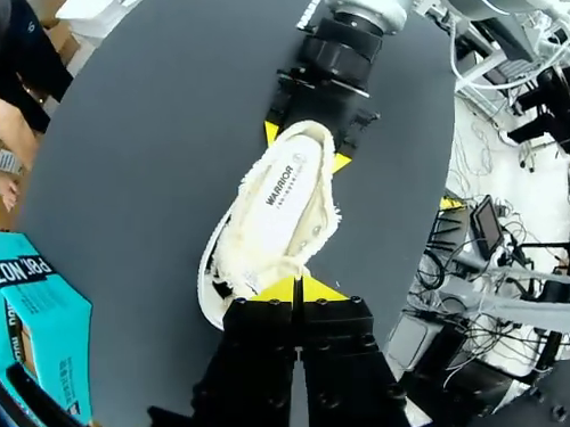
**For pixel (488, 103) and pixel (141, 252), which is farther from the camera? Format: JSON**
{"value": "pixel (488, 103)"}

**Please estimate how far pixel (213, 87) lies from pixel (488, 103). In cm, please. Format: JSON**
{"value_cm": 178}

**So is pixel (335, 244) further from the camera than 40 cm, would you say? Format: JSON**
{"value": false}

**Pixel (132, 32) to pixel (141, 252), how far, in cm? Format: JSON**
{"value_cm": 40}

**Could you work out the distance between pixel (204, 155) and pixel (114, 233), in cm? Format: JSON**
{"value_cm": 18}

